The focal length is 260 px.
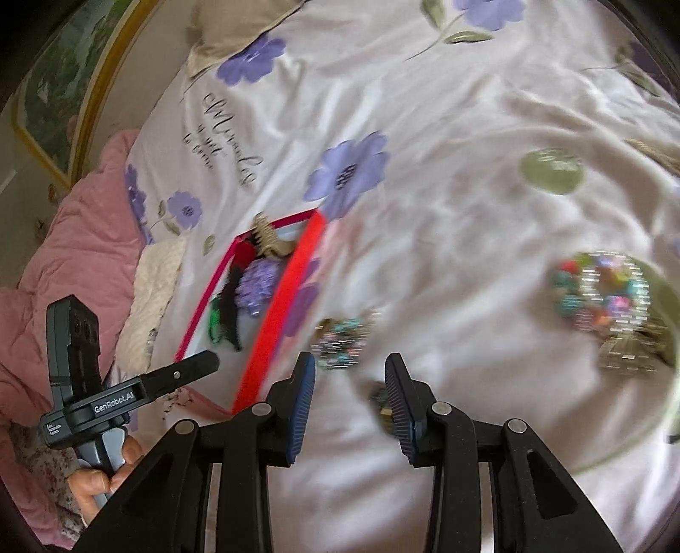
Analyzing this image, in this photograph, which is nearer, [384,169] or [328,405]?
[328,405]

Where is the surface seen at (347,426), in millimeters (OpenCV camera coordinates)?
(2, 94, 168)

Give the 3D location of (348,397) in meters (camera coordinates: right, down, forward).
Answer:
(0.003, 0.079, 0.187)

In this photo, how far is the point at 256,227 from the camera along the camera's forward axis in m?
0.378

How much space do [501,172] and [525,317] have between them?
15.0 cm

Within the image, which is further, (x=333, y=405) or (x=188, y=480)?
(x=333, y=405)

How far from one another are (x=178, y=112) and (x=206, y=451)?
0.704m

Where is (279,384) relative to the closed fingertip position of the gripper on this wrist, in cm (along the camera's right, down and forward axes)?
(-2.7, 0.0, -3.2)

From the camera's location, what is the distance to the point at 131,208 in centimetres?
65.3

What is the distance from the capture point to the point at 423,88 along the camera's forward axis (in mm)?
329

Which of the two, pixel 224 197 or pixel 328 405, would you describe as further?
pixel 224 197

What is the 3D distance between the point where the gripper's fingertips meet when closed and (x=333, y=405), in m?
0.078

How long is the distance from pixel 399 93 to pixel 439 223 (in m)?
0.305

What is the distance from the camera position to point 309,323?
264mm

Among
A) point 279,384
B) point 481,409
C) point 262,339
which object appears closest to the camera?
point 279,384

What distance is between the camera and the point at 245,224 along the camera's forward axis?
1.613 feet

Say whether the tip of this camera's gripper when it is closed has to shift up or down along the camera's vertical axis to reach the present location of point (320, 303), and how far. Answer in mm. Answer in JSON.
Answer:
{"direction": "up", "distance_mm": 25}

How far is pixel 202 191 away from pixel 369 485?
2.425 ft

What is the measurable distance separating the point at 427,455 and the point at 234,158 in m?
0.628

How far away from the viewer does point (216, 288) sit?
1.417 ft

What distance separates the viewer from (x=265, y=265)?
12.87 inches

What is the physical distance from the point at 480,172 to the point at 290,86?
1.349ft

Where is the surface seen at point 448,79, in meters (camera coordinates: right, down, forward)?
(0.172, -0.353, 0.304)

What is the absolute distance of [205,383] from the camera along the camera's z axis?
320 millimetres

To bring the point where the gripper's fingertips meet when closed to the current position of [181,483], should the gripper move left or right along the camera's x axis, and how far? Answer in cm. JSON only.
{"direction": "left", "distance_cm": 4.3}

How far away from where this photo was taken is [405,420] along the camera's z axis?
7.9 cm

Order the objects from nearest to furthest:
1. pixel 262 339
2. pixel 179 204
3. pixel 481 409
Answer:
pixel 481 409 < pixel 262 339 < pixel 179 204
